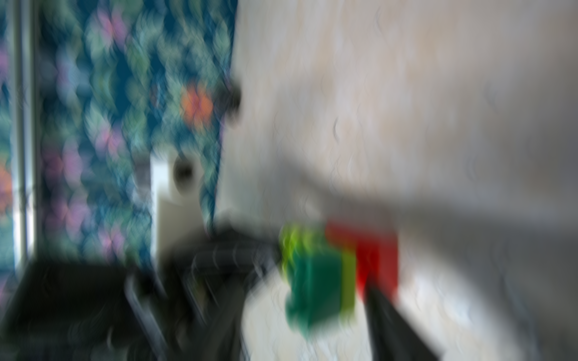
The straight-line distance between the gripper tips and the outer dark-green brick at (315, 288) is 0.010 metres.
